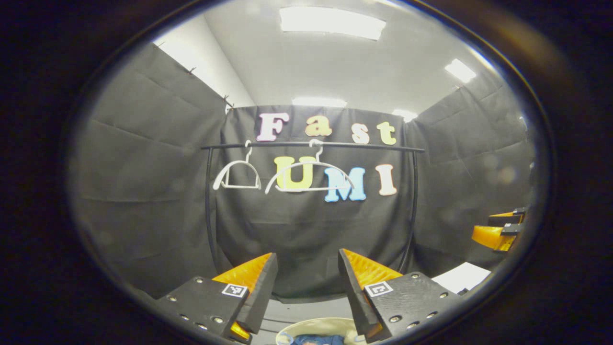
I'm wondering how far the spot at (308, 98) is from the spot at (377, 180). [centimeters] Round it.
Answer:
275 cm.
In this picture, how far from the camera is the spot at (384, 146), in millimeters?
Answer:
537 mm.
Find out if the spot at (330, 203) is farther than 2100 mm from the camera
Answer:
No.
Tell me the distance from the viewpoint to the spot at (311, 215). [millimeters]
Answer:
1062 mm.
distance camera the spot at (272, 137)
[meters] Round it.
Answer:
1.33 m.
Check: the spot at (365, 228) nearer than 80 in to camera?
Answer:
Yes.
